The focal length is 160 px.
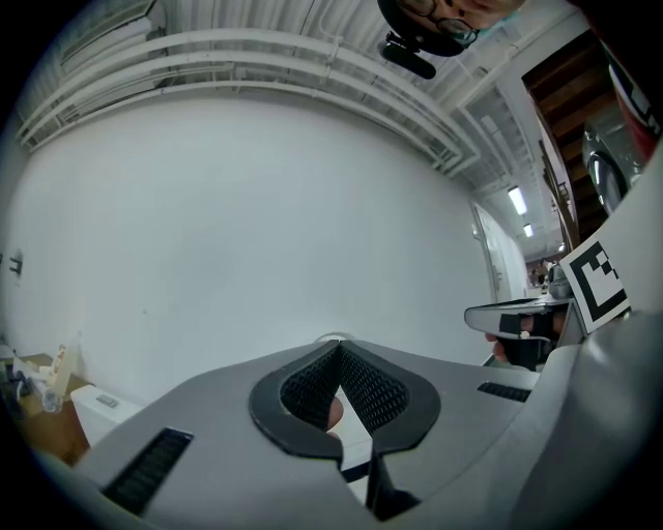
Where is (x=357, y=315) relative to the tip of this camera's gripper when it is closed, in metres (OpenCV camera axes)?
(0.113, 0.169, 0.558)

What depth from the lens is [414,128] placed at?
1262 millimetres

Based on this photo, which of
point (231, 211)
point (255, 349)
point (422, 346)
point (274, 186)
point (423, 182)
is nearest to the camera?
point (255, 349)

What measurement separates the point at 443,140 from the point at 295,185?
5.344 feet

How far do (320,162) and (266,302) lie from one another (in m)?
0.82

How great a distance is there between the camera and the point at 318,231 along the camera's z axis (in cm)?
70.3

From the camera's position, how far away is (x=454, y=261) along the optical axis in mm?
1103

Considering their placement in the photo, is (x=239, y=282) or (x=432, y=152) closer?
(x=239, y=282)

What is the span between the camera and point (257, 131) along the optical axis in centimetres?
72.6

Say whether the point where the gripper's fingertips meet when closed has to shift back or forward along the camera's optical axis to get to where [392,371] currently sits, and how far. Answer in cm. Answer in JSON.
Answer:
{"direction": "back", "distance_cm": 4.3}

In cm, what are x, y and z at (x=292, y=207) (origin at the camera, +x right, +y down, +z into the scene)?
(-17.4, -26.5, 68.6)

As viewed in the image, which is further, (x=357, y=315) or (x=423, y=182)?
(x=423, y=182)

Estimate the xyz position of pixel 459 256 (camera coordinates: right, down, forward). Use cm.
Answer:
(114.5, -7.9, 116.4)

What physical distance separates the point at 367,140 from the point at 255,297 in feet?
4.63

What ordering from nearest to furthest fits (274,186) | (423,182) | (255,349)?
(255,349) < (274,186) < (423,182)

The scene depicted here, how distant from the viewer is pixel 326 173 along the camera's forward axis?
0.82 meters

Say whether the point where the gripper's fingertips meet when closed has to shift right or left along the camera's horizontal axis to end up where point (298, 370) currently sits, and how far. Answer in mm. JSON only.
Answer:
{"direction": "left", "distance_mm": 24}

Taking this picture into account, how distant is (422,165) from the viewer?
4.431ft

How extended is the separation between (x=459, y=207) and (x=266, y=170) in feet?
6.53

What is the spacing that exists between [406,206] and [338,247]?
0.68m

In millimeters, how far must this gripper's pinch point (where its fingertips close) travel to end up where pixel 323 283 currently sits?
541

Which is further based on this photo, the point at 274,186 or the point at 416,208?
the point at 416,208

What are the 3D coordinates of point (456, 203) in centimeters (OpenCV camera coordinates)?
(145.5, -71.6, 146.0)

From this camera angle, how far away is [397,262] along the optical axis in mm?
837

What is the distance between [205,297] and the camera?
0.47 metres

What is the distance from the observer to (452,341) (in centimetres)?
88.3

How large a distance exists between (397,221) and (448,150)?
1408 mm
